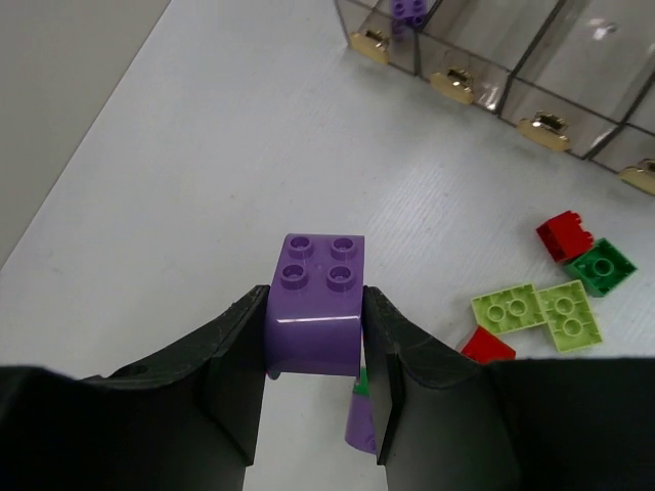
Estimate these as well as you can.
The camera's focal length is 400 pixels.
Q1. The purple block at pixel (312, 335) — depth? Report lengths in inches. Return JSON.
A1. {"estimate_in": 5.1}

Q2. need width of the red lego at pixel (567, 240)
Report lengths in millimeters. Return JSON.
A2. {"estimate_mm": 29}

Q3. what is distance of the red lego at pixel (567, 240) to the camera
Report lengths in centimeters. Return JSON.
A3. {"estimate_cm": 28.9}

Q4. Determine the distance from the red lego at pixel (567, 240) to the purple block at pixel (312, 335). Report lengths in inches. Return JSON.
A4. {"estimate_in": 9.5}

